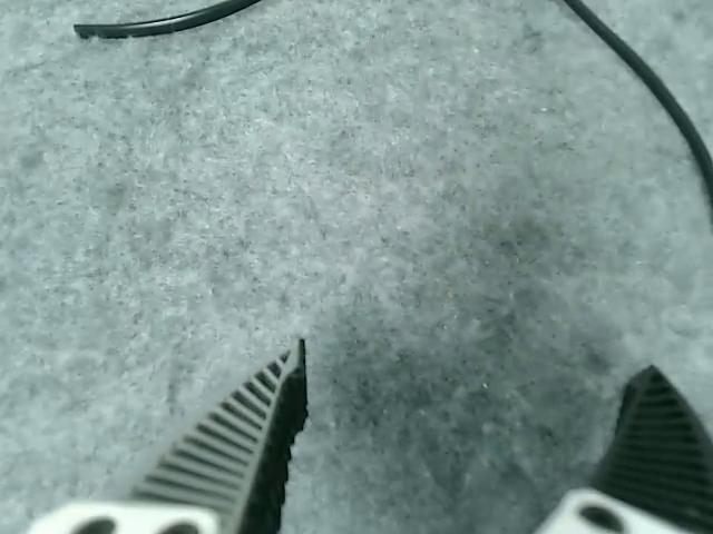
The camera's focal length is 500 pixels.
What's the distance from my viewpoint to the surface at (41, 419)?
0.149m
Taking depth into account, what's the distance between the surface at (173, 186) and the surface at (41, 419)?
0.082m
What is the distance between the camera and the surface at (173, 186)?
0.169m
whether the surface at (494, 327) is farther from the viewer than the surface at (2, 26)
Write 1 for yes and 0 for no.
0
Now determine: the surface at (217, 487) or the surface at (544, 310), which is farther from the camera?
The surface at (544, 310)
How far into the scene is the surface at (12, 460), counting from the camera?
0.146m
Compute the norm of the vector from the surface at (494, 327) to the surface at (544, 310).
0.017m
